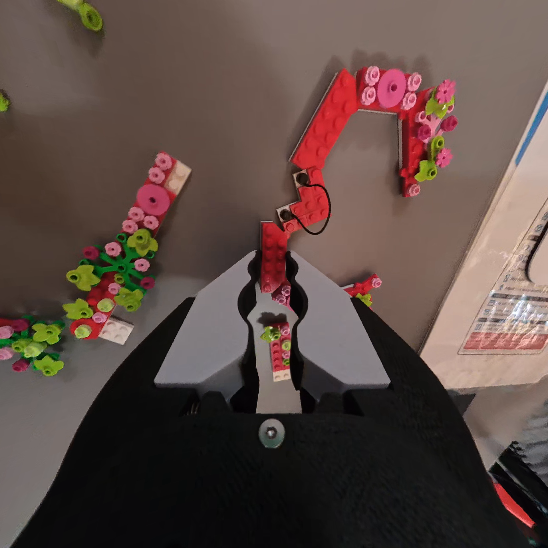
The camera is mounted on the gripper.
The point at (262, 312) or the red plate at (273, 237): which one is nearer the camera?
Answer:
the red plate at (273, 237)
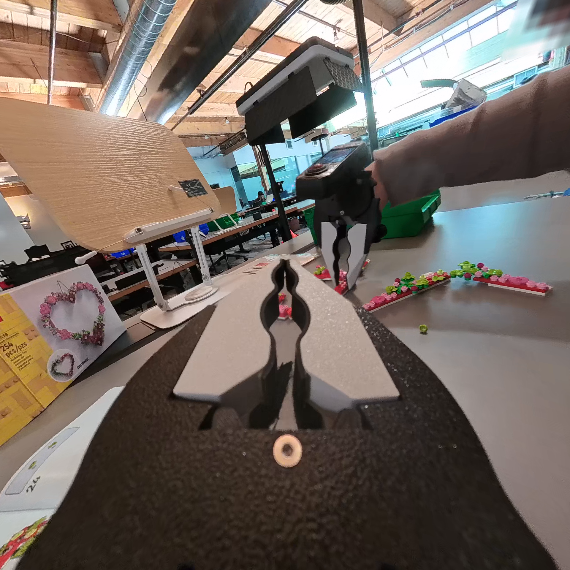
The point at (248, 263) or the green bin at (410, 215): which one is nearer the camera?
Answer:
the green bin at (410, 215)
